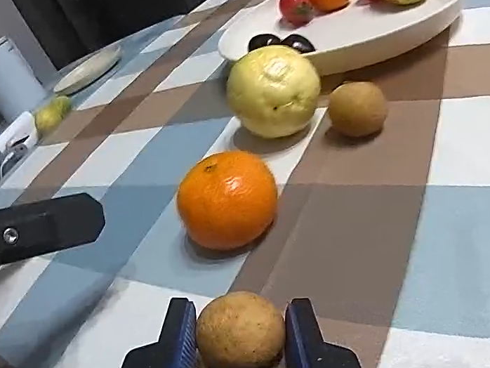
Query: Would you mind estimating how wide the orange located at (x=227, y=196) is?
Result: About 3.9 cm, judging by the image.
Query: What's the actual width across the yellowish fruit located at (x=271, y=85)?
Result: About 4.6 cm, judging by the image.
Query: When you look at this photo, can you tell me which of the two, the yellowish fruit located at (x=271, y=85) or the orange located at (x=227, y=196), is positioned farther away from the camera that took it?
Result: The yellowish fruit is deeper.
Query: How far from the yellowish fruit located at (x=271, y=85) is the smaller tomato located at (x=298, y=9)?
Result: 17.9 cm or so.
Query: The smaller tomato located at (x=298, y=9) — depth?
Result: Its depth is about 33.6 cm.
